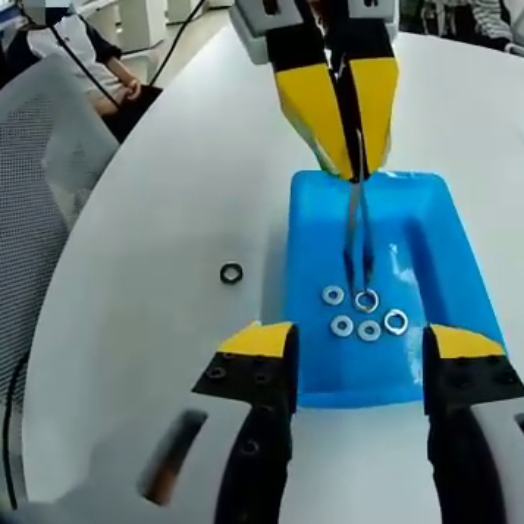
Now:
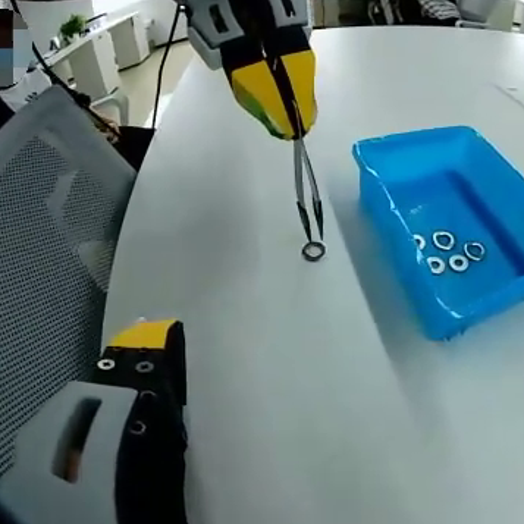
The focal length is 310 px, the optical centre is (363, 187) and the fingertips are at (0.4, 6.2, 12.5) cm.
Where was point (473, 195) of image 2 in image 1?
[424, 257]
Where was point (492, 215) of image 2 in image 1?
[435, 284]
